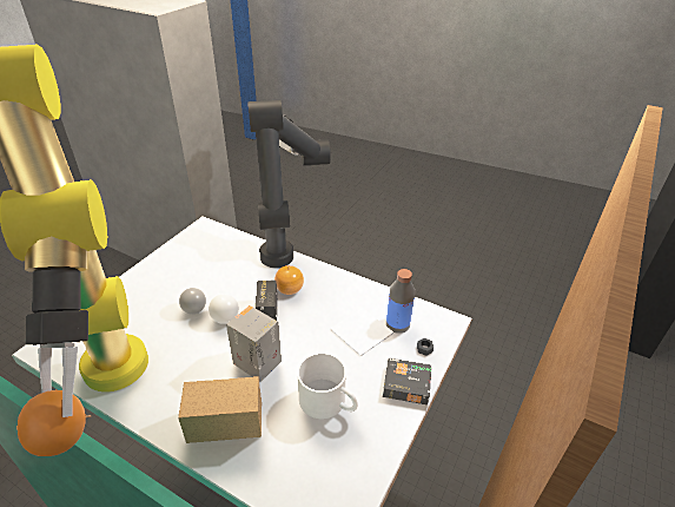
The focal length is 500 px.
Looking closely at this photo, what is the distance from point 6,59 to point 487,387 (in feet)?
5.881

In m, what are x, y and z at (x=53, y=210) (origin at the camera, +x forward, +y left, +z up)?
(0.645, 0.370, 0.056)

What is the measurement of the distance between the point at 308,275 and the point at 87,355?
1.723 ft

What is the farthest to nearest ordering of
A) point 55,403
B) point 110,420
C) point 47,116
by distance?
point 110,420 > point 47,116 > point 55,403

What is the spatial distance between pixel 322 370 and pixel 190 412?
264 mm

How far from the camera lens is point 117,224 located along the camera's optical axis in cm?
237.6

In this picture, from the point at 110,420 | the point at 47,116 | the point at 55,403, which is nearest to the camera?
the point at 55,403

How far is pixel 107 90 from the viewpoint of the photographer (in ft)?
6.112

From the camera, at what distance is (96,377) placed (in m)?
0.965

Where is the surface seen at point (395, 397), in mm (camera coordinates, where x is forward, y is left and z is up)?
(978, -113, -282)

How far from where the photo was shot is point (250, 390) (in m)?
0.894

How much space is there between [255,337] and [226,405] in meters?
0.132

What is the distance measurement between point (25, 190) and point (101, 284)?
10.58 inches

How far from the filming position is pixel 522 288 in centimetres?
235.6

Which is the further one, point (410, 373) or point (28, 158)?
point (410, 373)

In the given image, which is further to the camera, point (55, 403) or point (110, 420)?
point (110, 420)

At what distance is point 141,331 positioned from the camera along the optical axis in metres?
1.105

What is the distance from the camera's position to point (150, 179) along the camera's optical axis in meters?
2.042

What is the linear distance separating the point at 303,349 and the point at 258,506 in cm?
33.6

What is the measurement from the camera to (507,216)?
282.0 centimetres

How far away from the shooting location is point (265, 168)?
1.153 metres

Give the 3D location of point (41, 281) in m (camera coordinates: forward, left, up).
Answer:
(0.650, 0.388, -0.036)
